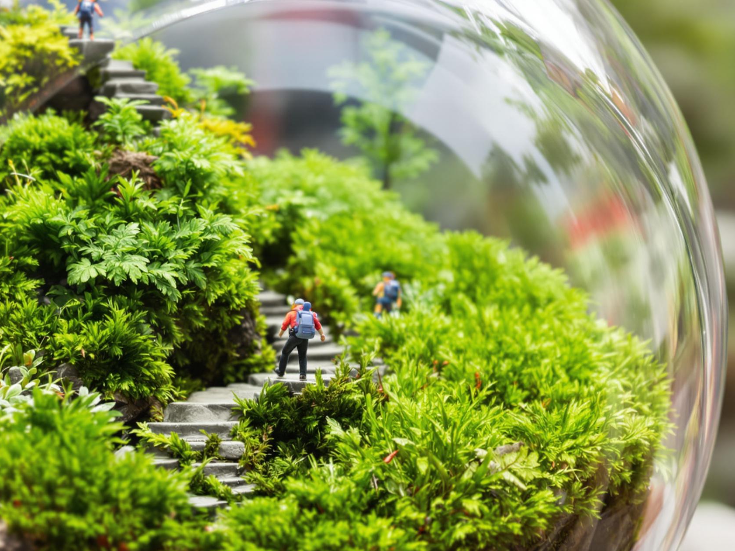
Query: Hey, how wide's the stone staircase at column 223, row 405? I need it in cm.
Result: About 2.3 cm
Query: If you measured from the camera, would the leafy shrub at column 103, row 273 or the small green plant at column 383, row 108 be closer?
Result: The leafy shrub
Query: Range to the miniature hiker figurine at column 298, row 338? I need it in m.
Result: About 0.229 m
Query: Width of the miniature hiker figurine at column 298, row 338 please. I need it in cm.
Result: About 1.0 cm
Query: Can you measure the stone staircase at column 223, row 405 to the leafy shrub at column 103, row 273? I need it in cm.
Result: About 3.8 cm
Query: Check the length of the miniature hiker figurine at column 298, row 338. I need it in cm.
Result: About 1.7 cm
